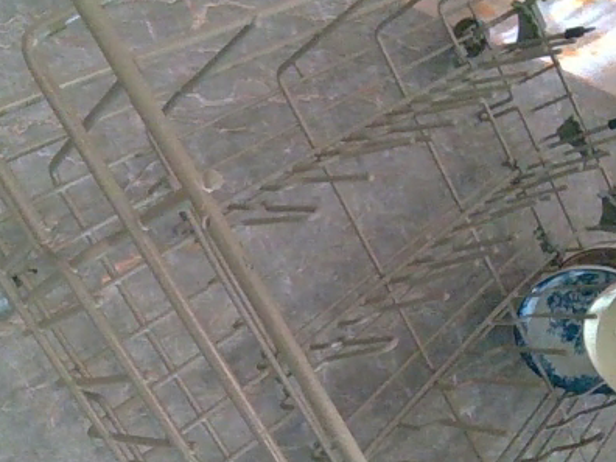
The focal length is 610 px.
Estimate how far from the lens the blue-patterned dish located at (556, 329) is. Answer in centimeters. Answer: about 53.5 centimeters
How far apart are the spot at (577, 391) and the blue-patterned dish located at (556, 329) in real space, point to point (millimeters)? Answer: about 59 millimeters
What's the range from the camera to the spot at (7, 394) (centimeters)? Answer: about 31.4 centimeters
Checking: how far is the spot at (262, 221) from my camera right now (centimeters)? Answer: about 43.4 centimeters
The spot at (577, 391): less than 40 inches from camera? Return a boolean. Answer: true
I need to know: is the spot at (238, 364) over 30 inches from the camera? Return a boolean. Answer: false
